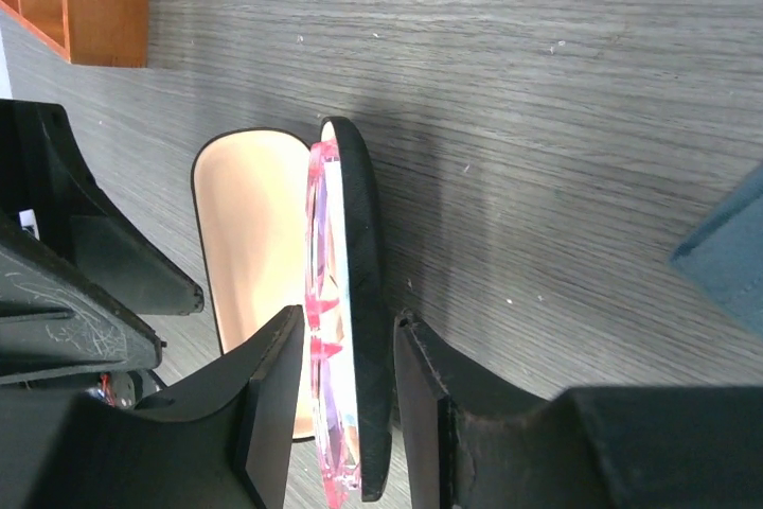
Range to the dark blue-grey garment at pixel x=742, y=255, in cm? Return JSON. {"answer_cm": 11}
To grab the dark blue-grey garment, do I steer left or right? Return JSON. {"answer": "right"}
